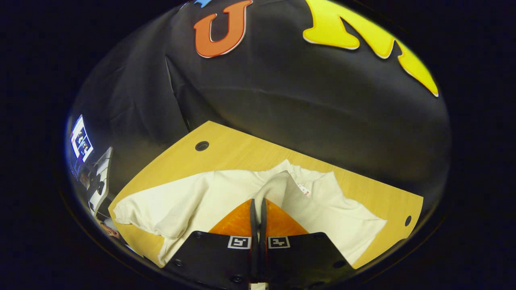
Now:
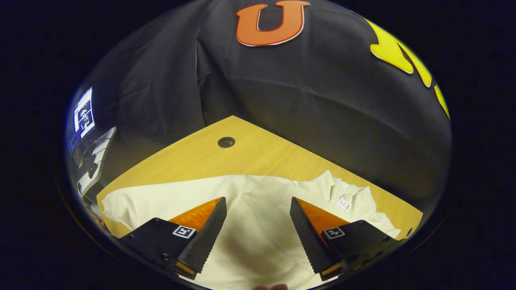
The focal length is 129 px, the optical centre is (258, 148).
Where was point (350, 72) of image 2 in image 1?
[291, 65]
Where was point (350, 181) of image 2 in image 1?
[313, 167]
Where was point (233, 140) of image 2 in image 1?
[207, 143]
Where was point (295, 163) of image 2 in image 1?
[259, 156]
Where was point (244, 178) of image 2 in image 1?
[213, 174]
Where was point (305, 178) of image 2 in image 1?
[265, 168]
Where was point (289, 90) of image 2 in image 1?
[244, 92]
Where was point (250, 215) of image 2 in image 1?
[218, 203]
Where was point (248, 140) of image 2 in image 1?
[219, 141]
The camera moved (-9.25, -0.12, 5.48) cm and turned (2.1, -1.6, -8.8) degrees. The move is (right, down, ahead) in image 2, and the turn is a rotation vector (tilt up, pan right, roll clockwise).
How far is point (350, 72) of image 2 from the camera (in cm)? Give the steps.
Match in image 1: (291, 65)
Lens distortion: too large to triangulate
Depth by eye ≈ 18.3 cm
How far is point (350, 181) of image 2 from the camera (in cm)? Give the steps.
Match in image 1: (313, 167)
Lens distortion: too large to triangulate
Depth by eye ≈ 27.6 cm
